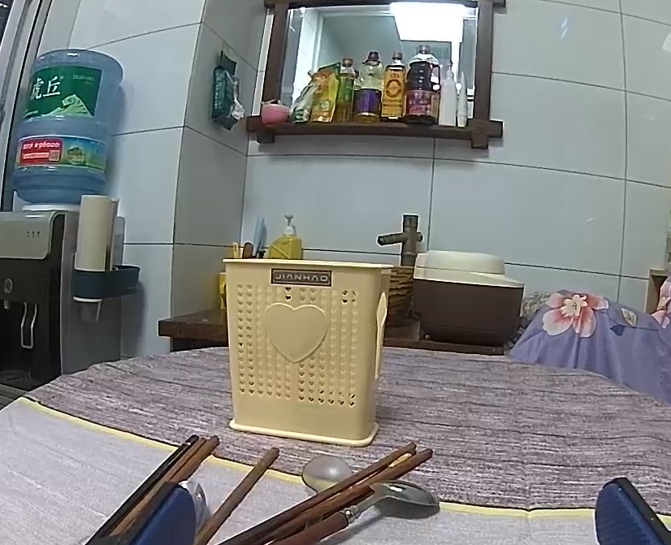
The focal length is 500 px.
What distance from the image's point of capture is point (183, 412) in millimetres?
467

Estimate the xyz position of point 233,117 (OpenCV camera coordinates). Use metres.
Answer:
(-0.285, -0.430, 1.317)

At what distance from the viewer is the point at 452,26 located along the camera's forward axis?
4.672 feet

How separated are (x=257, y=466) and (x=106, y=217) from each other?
0.851m

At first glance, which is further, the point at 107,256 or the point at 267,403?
the point at 107,256

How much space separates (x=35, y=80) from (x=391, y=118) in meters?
0.976

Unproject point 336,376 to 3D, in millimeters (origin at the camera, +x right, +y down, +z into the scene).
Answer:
(1, 85, 407)

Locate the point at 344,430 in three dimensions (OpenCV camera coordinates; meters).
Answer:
(0.006, 0.133, 0.409)

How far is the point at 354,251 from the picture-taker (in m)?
1.493

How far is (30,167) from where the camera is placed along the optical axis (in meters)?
1.013

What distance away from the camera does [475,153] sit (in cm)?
140.8

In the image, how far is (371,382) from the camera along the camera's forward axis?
411 mm

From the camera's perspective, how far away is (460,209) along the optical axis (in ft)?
4.661

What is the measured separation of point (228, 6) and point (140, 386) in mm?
1186

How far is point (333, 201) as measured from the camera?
150.8 centimetres

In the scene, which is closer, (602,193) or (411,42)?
(602,193)

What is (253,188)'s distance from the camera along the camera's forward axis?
156.8 centimetres

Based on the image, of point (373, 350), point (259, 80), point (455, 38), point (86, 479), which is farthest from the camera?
point (259, 80)

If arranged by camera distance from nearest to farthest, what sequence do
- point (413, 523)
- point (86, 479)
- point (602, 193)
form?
point (413, 523) < point (86, 479) < point (602, 193)

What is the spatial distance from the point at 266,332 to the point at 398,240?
968 mm

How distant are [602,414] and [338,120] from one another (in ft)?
3.776

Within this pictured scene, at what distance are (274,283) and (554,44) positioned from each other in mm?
1381
